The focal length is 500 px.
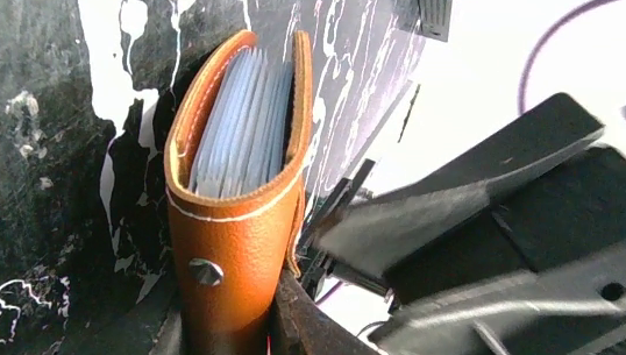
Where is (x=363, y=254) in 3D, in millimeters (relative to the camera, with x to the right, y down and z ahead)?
(18, 28, 184)

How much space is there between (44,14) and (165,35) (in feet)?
0.109

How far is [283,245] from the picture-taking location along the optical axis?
9.8 centimetres

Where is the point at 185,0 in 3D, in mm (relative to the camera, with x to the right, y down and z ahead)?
(-27, -37, 104)

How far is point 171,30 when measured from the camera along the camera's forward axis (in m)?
0.103

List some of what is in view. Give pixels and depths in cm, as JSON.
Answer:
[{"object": "pale inner pockets", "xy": [243, 121], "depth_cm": 10.3}]

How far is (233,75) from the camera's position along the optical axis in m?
0.116

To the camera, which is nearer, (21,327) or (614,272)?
(21,327)

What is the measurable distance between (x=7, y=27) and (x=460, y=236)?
0.173m

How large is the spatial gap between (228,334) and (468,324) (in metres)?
0.083

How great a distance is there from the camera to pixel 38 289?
8.9cm

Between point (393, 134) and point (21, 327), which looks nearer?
point (21, 327)

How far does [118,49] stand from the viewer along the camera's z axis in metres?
0.088

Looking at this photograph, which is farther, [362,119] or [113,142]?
[362,119]

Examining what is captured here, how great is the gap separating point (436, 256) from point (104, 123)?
14.7cm

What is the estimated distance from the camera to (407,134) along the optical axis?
705 millimetres

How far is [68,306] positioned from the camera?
0.331 ft

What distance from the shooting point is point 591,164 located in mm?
204
